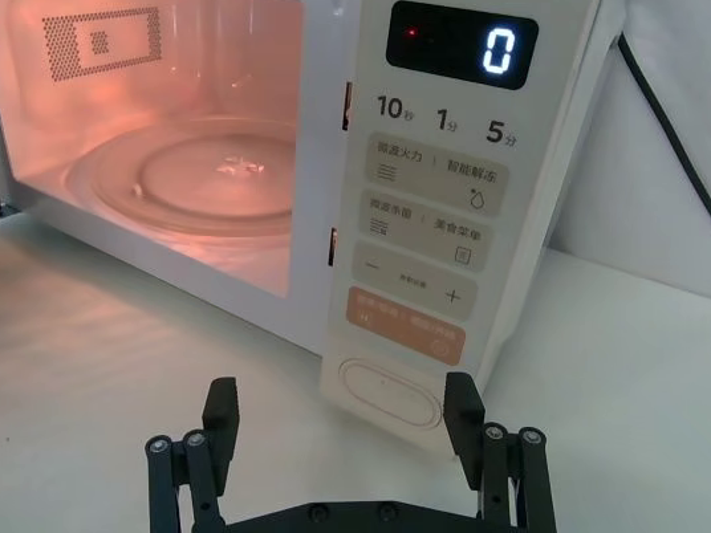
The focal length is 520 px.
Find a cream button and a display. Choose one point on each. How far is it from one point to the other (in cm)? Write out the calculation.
Cream button: pixel (391, 390), depth ≈ 27.0 cm
Display: pixel (463, 47), depth ≈ 18.6 cm
Offset in the image plane ≈ 15.0 cm
Depth offset = 27.0 - 18.6 = 8.4 cm
Straight-line distance = √(offset in the image plane² + depth offset²) = √(15.0² + 8.4²) = 17.2 cm
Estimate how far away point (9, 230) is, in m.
0.468
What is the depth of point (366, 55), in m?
0.205
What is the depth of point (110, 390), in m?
0.318
